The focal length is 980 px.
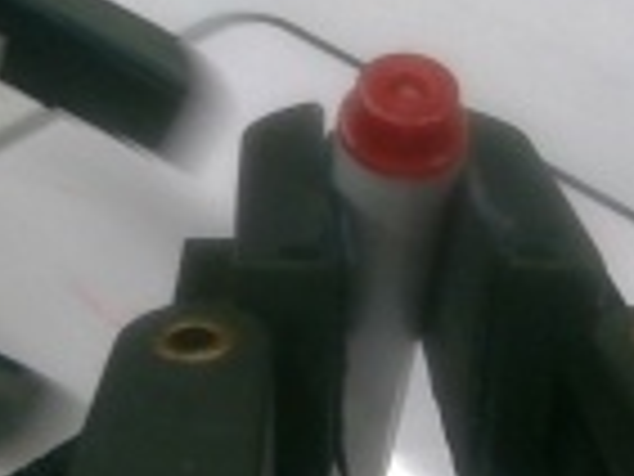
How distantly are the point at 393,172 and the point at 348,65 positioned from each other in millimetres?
213

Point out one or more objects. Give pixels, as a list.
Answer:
- white marker [366,365]

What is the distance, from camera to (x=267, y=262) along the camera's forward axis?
0.08 meters

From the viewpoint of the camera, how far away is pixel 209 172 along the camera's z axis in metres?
0.26

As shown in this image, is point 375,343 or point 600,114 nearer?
point 375,343

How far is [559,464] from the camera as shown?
0.264 ft

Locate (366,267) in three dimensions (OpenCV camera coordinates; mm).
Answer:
(5, 3, 95)

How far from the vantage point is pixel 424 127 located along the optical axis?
86mm

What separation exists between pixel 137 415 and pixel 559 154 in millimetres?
225

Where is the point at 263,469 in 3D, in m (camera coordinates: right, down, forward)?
(-0.003, 0.014, 0.062)

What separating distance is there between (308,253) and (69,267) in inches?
6.69

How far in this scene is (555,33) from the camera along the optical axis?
31.3 centimetres

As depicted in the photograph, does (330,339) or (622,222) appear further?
(622,222)

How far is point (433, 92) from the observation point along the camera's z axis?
88 millimetres

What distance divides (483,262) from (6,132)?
22.2 cm

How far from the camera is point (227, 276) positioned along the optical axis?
0.271 feet

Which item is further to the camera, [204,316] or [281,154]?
[281,154]

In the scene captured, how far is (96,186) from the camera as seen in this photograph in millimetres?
259
